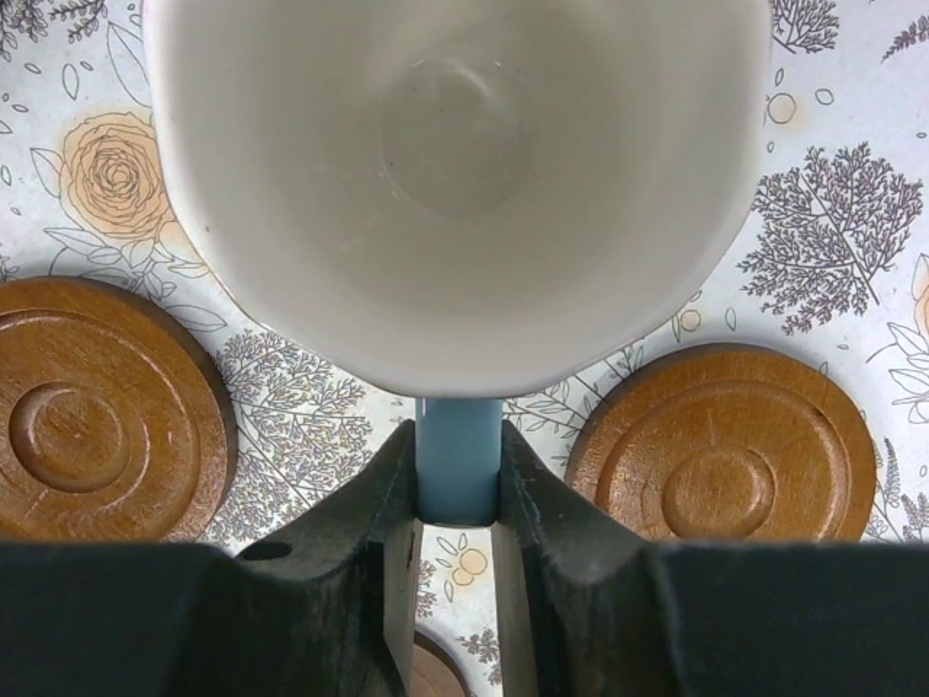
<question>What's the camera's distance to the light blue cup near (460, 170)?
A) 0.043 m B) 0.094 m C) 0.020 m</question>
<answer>B)</answer>
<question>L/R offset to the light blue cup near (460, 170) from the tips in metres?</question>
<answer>right: 0.001 m</answer>
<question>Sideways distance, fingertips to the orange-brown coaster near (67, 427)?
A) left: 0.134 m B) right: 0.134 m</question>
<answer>A)</answer>
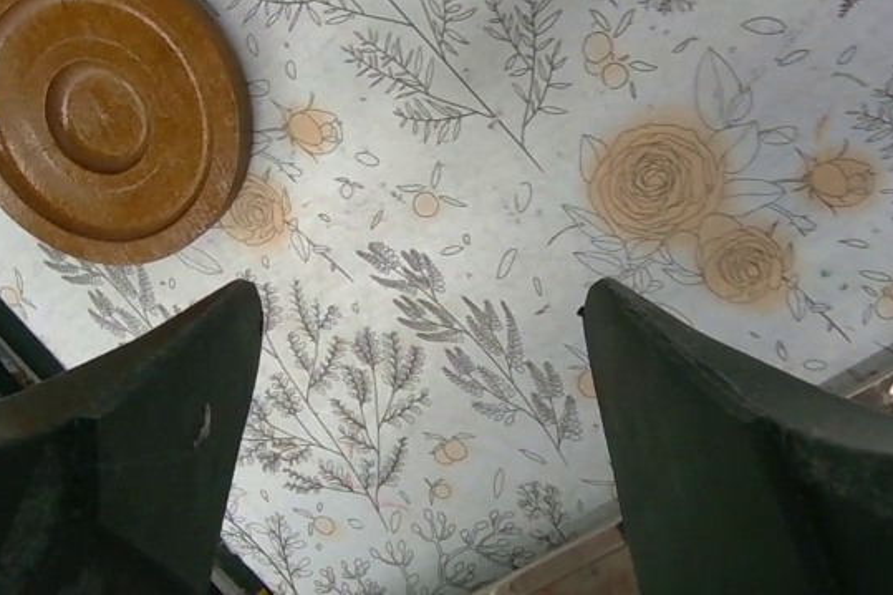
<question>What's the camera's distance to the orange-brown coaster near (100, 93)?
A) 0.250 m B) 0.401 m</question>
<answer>A)</answer>
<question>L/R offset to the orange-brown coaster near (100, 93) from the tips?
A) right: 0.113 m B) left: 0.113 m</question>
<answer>B)</answer>
